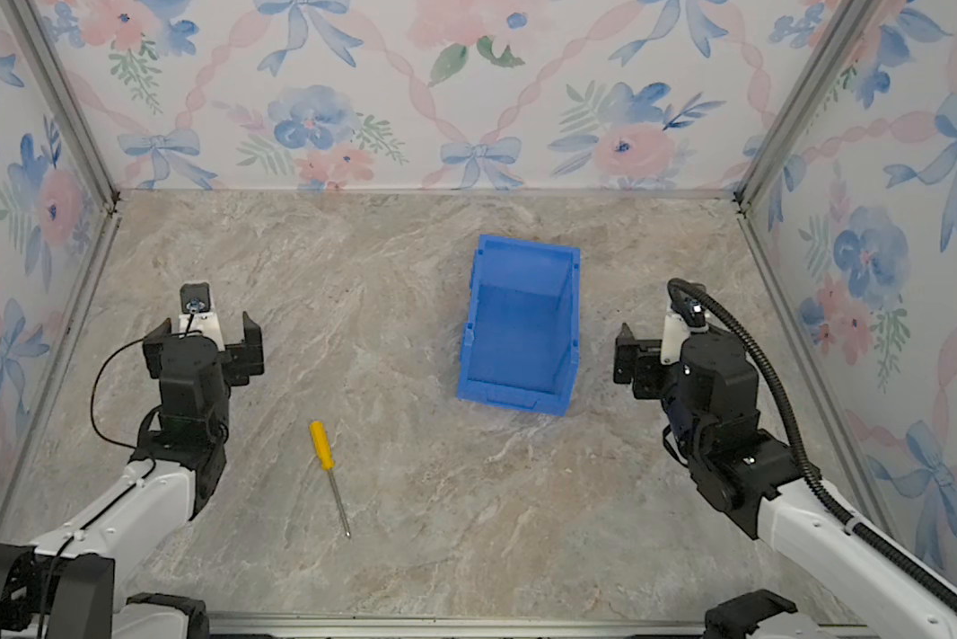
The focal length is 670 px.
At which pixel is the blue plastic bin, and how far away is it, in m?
(524, 309), 1.064 m
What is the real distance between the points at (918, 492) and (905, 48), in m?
0.58
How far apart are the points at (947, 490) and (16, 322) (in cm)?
125.4
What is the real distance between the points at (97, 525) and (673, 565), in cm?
68.0
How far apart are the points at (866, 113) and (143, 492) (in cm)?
105.7
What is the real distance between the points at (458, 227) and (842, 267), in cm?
59.1
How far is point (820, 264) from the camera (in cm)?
106.6
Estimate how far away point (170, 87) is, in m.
1.09
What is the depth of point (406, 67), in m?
1.07
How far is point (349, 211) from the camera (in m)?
1.20
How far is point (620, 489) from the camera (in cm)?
89.1
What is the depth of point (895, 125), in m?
0.92
